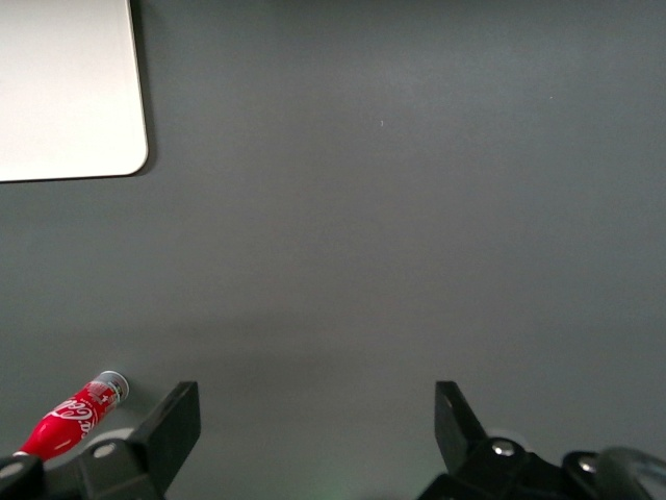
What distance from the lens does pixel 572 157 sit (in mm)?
523

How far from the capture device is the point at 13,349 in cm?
58.1

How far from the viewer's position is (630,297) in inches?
21.68

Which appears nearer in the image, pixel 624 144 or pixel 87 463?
pixel 87 463

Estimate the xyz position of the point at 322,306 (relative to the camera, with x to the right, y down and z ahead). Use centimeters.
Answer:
(-2.2, 7.8, 56.0)

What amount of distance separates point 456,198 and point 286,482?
1.606ft

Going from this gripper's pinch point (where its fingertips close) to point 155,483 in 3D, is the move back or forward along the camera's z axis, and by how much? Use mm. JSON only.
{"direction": "back", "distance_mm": 46}

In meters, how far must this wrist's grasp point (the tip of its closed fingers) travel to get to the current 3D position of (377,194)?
0.41

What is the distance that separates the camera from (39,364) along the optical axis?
0.58 metres

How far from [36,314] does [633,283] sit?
84.2 centimetres

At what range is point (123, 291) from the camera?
0.56 meters

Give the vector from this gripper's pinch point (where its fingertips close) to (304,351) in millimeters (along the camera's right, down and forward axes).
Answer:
(-38, 90, 416)

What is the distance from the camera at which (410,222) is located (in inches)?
21.25

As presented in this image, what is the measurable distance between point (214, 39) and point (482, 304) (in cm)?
50.1

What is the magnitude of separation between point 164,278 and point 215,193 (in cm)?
14.1

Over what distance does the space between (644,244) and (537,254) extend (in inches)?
5.74

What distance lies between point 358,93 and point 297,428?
0.48 meters

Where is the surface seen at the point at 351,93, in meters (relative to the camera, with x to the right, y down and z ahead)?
(0.017, -0.203, 0.517)

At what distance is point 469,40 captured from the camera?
1.655 feet

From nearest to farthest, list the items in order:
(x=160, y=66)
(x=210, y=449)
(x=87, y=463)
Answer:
1. (x=87, y=463)
2. (x=160, y=66)
3. (x=210, y=449)

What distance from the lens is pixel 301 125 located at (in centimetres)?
52.4

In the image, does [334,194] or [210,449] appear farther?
[210,449]

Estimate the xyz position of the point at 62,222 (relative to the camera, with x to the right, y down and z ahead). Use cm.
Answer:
(-38.1, -3.9, 55.1)

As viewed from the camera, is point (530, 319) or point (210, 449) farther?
point (210, 449)

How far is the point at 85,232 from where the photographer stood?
0.55 meters

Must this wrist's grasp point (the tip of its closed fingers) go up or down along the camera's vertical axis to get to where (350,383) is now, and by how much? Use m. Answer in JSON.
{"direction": "down", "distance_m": 0.139}

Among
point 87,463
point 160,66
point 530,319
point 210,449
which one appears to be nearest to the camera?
point 87,463
